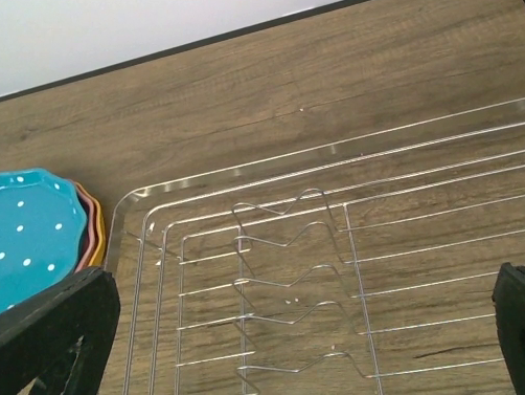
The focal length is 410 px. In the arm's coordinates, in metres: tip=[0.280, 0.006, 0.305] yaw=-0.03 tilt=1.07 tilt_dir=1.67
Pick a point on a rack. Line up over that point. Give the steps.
Rack: pixel (332, 268)
Spot straight below the gripper: (386, 392)
Offset right in the image ≈ -0.040 m
Offset up in the image ≈ 0.103 m
Image right, in the arm's axes = (cos(yaw), sin(yaw)) = (cos(-0.03), sin(-0.03)) = (1.000, -0.030)
Image up, in the arm's axes = (-sin(yaw), cos(yaw)) = (0.030, 1.000)
Move = offset right × image right + offset up × image up = -0.040 × (1.000, -0.030) + 0.103 × (0.030, 1.000) = (-0.037, 0.104) m
Goal = tip + move = (0.280, 0.006) + (-0.037, 0.104) = (0.243, 0.110) m
Distance to move = √((-0.037)² + 0.104²) = 0.110 m
Lined up to begin with (within 0.02 m)? 0.110 ≥ 0.02, so no
